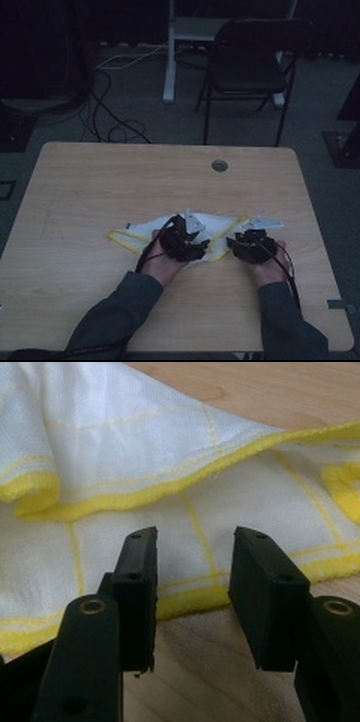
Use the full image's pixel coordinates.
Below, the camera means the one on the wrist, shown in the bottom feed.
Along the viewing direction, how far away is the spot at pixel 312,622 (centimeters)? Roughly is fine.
7 centimeters
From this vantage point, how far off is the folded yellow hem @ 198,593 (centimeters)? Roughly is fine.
11 centimeters
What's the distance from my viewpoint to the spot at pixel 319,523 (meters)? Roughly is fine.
0.12 meters
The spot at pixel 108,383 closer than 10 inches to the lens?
Yes
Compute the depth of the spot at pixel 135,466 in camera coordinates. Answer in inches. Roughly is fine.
4 inches
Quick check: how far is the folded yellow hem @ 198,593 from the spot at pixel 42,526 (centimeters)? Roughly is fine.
6 centimeters
